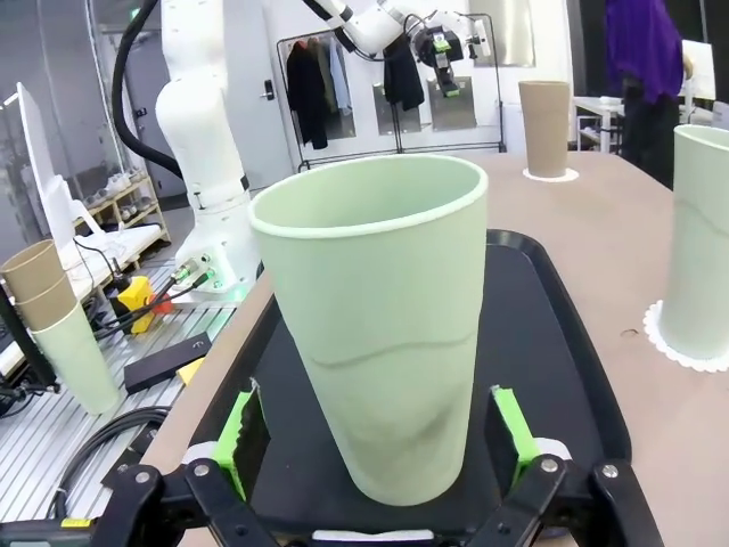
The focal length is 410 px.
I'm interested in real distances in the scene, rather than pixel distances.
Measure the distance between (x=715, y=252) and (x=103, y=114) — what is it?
3.968 metres

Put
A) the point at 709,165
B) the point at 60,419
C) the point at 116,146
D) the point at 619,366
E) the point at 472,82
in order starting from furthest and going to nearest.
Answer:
the point at 472,82
the point at 116,146
the point at 60,419
the point at 619,366
the point at 709,165

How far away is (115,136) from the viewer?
303.0cm

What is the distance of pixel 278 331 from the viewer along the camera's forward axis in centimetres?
35.2

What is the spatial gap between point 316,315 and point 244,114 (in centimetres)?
413.2

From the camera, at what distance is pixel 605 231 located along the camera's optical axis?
0.433 metres

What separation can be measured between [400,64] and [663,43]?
236.0 centimetres

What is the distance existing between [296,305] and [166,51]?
64.1 cm

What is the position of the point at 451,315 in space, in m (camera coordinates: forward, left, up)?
(0.133, -0.027, -0.010)

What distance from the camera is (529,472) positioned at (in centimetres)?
8.6

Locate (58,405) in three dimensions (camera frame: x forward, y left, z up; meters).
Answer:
(0.507, 0.498, -0.194)

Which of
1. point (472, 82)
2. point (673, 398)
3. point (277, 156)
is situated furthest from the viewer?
point (277, 156)

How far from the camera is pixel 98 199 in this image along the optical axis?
8.043 ft

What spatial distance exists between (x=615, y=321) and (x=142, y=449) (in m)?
0.509

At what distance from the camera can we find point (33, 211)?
226.5cm

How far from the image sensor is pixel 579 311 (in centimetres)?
31.6

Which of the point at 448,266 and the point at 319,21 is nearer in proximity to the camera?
the point at 448,266

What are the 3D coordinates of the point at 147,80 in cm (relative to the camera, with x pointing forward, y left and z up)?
(360.9, 238.5, 217.7)

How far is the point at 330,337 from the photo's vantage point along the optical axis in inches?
5.23

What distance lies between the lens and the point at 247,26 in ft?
10.807

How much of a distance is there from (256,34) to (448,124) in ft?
6.656

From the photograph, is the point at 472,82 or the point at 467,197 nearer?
the point at 467,197

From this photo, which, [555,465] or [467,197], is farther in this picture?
[467,197]
